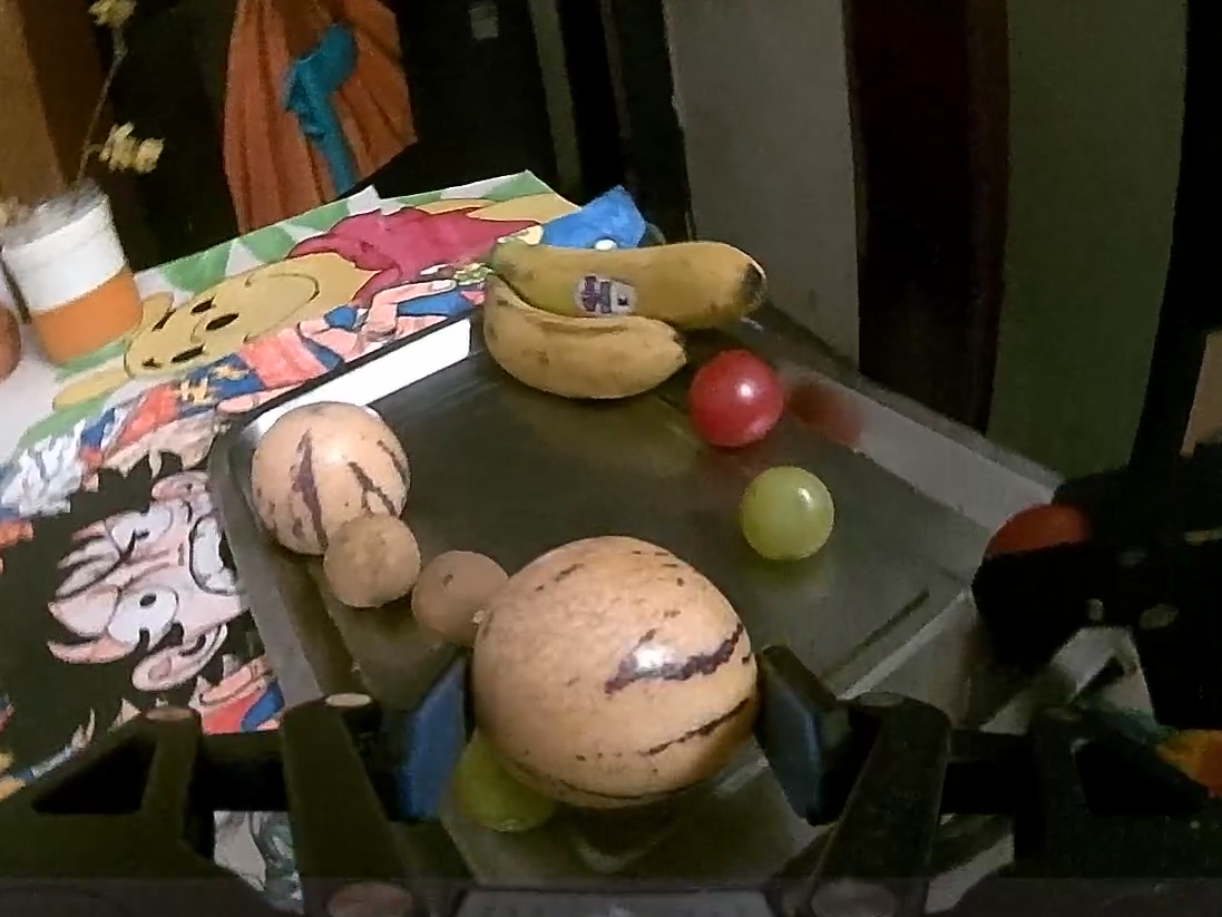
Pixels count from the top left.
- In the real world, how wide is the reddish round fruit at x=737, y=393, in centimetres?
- 3.3 cm
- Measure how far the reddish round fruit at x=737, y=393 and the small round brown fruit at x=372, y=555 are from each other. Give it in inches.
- 5.0 in
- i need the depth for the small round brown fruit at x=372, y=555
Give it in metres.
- 0.235 m
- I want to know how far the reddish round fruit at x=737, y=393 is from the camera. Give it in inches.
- 10.6 in
